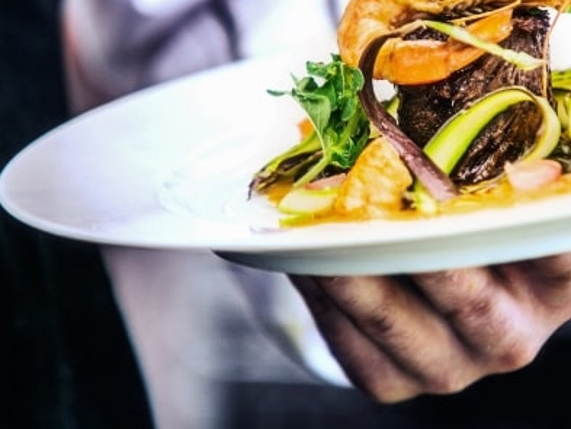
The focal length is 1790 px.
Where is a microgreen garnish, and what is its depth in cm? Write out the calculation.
Pixel: (326, 122)
Opposite edges: (298, 185), (349, 66)
Size in pixels = √((349 − 298)² + (185 − 66)²) = 129 px
Physical size ≈ 4.2 cm
Depth = focal length × physical size / size in pixels = 1790 × 4.2 / 129 = 58.3 cm
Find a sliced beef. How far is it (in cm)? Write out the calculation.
Pixel: (475, 86)
Opposite edges: (423, 144), (552, 19)
Size in pixels = √((552 − 423)² + (144 − 19)²) = 180 px
Physical size ≈ 6.0 cm
Depth = focal length × physical size / size in pixels = 1790 × 6.0 / 180 = 59.7 cm
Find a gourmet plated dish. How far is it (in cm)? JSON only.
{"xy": [480, 89], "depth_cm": 60.3}
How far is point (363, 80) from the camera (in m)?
0.578
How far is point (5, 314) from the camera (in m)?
0.670
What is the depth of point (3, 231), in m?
0.666
